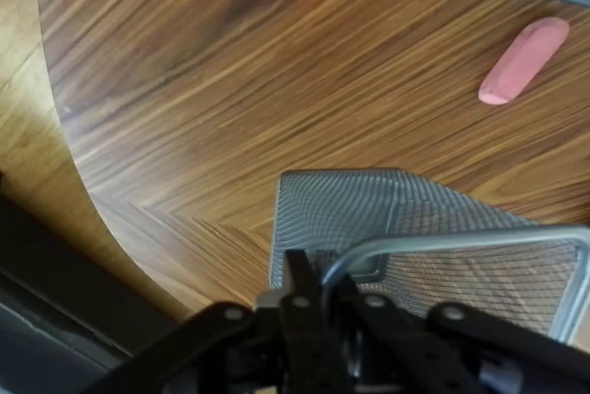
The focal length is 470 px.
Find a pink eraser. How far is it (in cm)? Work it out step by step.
Pixel: (536, 43)
Endpoints: (508, 48), (537, 72)
Span in pixels = √((537 − 508)² + (72 − 48)²) = 38 px
Physical span ≈ 2.4 cm
Depth = focal length × physical span ÷ span in pixels = 470 × 2.4 ÷ 38 = 29.7 cm
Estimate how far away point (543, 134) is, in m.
0.340
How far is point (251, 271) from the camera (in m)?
0.457
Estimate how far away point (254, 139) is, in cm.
35.8
